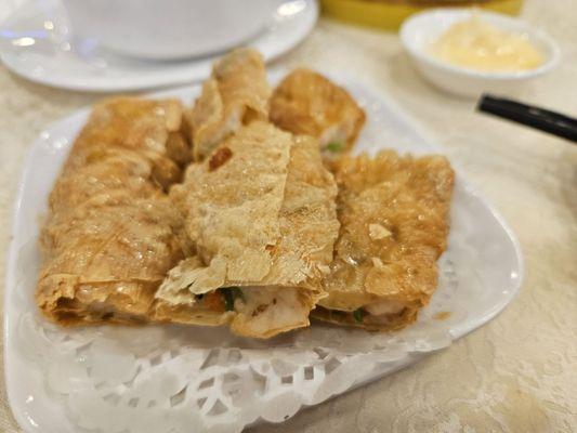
What's your best estimate of how long the small white sauce bowl is?
[1] 7 cm
[2] 14 cm
[3] 4 cm
1
The lace-patterned paper liner seen at (239, 367) — how wide is it in reality?
[1] 15 cm
[2] 51 cm
[3] 23 cm
[4] 34 cm
1
How big is the creamy dipping sauce along its longest side?
5 cm.
distance from camera to the small white sauce bowl?
[1] 22 cm
[2] 35 cm
2
the fried bean curd sheet roll seen at (114, 214) how wide
[1] 10 cm
[2] 5 cm
[3] 7 cm
[4] 15 cm
2
Based on this photo, what's the distance between the lace-patterned paper liner seen at (239, 367) and the fried bean curd sheet roll seen at (114, 214)?
[1] 7 cm
[2] 3 cm
1
Who's farther from the camera here, the fried bean curd sheet roll seen at (114, 214) or the creamy dipping sauce?
[1] the creamy dipping sauce
[2] the fried bean curd sheet roll
1
How far from the small white sauce bowl seen at (460, 75) is the creamy dipping sauce seen at (486, 48)?
[1] 4 cm
[2] 3 cm
2
